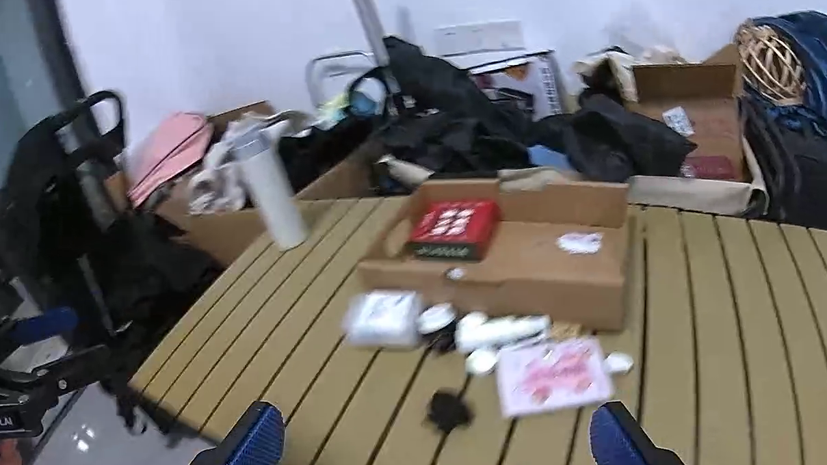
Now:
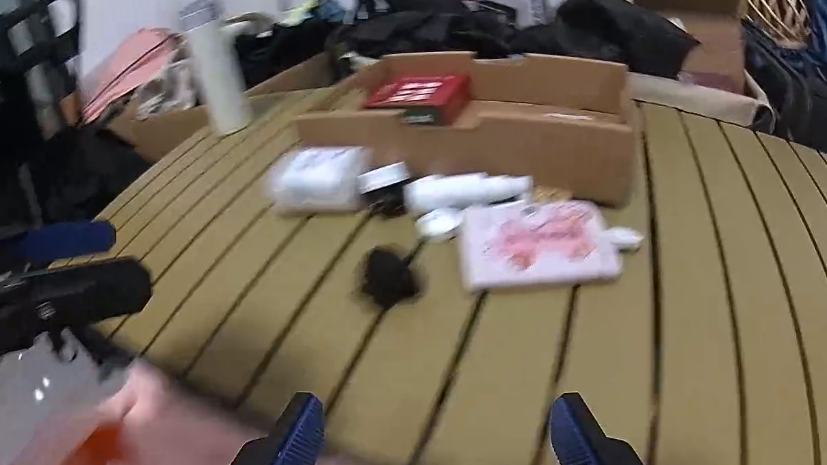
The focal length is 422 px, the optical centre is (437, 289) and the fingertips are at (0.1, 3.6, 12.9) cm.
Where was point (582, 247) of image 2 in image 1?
[584, 381]
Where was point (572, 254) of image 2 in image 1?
[577, 387]
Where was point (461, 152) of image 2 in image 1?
[493, 299]
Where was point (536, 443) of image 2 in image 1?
out of view
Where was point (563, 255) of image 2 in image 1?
[570, 389]
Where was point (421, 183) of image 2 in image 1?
[465, 326]
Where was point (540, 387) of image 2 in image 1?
out of view
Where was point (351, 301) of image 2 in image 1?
[423, 427]
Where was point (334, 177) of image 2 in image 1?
[399, 325]
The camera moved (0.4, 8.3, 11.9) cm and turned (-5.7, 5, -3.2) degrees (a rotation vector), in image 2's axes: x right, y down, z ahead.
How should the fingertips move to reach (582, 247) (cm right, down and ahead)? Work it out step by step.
Same point in image 1: (584, 381)
Lens distortion: too large to triangulate
Depth by eye ≈ 27.4 cm
Right of the camera ≈ 9.9 cm
Down from the camera ≈ -2.9 cm
Offset = (right, down, depth) - fingertips = (9.9, -2.9, 27.4) - (0.1, 3.6, 12.9) = (9.8, -6.5, 14.5) cm
Between the fingers? no
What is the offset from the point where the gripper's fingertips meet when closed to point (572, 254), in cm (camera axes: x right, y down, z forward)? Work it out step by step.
Same point in image 1: (577, 387)
Lens distortion: too large to triangulate
Depth by eye ≈ 27.1 cm
Right of the camera ≈ 9.1 cm
Down from the camera ≈ -2.4 cm
Offset = (right, down, depth) - fingertips = (9.1, -2.4, 27.1) - (0.1, 3.6, 12.9) = (9.0, -6.0, 14.2) cm
Between the fingers? no
